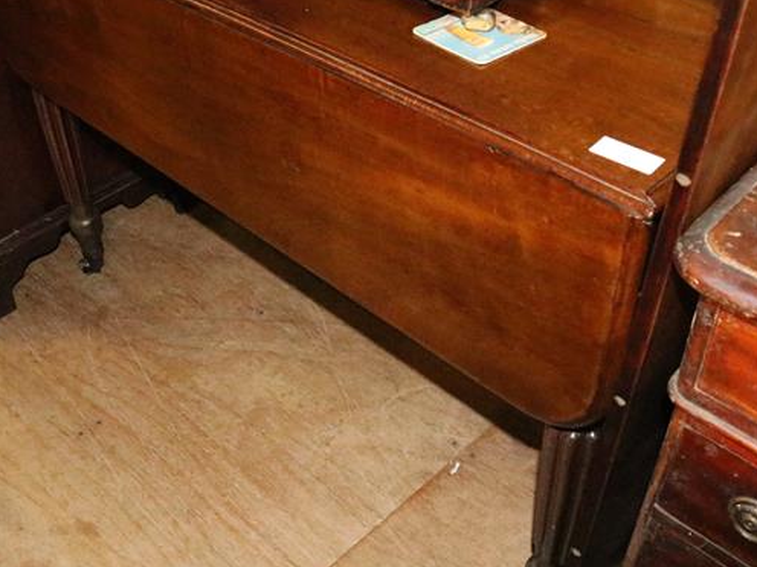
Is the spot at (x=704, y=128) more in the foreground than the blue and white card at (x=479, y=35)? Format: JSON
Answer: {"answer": true}
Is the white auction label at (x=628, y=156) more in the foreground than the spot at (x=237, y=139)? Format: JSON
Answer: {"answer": true}
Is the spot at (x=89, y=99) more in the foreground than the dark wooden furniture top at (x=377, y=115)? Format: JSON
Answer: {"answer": false}
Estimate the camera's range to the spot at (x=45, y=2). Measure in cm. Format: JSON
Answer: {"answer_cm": 195.3}
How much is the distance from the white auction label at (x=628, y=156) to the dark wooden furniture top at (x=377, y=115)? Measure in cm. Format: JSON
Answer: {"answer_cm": 26.6}
